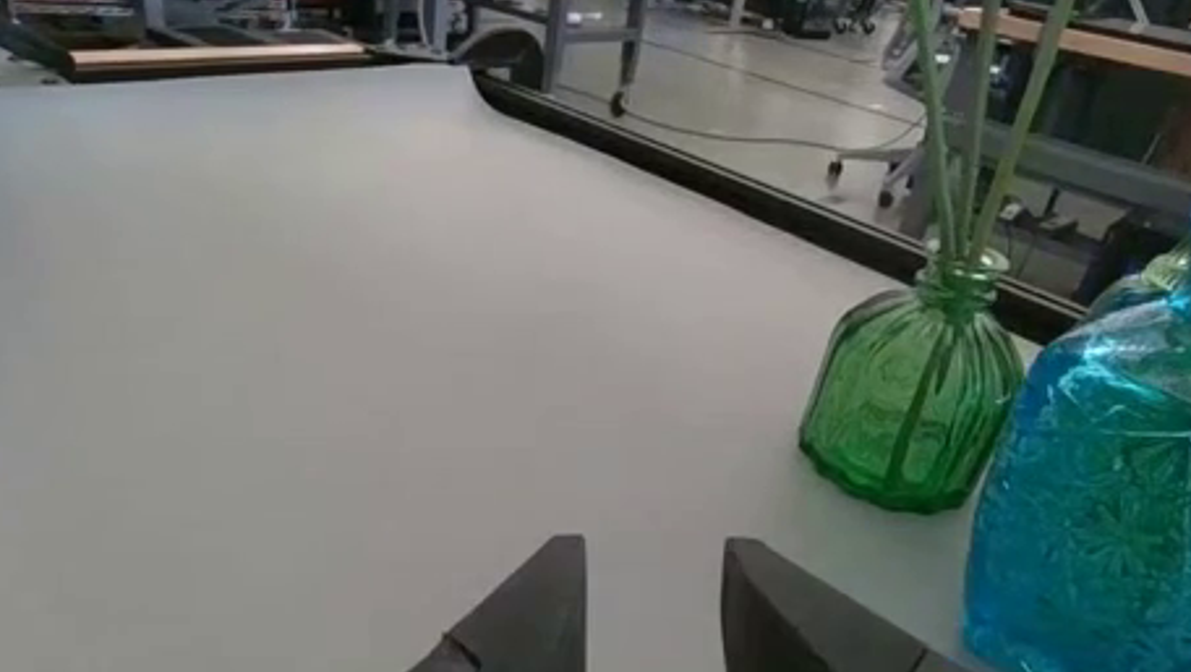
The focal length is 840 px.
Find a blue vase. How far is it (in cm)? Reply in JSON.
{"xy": [1189, 485], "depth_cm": 17.2}
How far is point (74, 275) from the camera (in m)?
0.328
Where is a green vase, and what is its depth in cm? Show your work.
Location: (923, 372)
Endpoints: (869, 501), (963, 266)
Size in pixels = √((963 - 869)² + (501 - 266)²) = 253 px
True size ≈ 8.1 cm
Distance from the camera = focal length · true size / size in pixels = 840 · 8.1 / 253 = 26.9 cm
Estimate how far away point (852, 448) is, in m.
0.280
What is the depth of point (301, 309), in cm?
33.3
